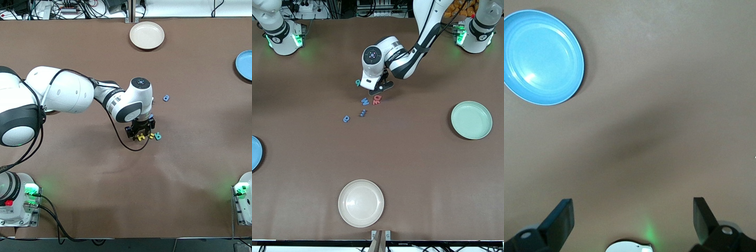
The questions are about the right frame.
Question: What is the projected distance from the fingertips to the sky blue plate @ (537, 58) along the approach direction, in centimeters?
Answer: About 31.4 cm.

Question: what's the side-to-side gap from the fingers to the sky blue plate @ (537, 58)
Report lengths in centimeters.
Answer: 23.3 cm left to line up with the sky blue plate @ (537, 58).

